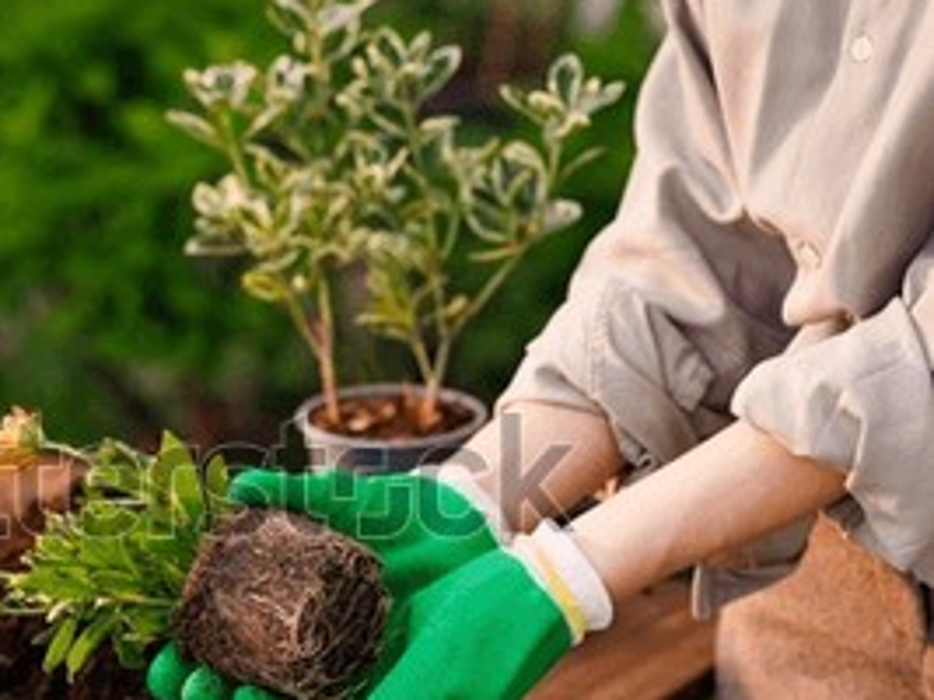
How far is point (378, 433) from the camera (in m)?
2.543
